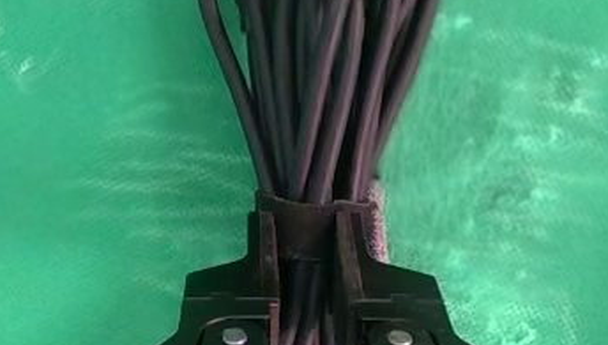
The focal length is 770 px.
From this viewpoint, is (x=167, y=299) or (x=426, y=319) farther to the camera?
(x=167, y=299)

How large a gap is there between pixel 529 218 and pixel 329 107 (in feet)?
0.18

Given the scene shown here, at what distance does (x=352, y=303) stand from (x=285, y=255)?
1.22 inches

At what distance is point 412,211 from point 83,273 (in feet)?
0.25

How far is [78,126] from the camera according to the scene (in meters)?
0.17

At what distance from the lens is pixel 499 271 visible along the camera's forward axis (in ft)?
0.58

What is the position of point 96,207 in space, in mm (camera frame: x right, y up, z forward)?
(-48, -8, 175)

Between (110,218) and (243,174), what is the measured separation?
33 millimetres

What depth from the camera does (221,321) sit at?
123 millimetres

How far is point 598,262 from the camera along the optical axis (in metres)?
0.18

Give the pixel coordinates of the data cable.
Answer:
[317,23]

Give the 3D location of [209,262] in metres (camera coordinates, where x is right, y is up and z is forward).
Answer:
(-0.022, -0.021, 0.177)

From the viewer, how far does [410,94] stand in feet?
0.56

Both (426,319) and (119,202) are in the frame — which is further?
(119,202)

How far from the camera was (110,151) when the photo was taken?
0.17 meters

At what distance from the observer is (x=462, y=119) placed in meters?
0.17

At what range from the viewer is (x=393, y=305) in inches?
5.15
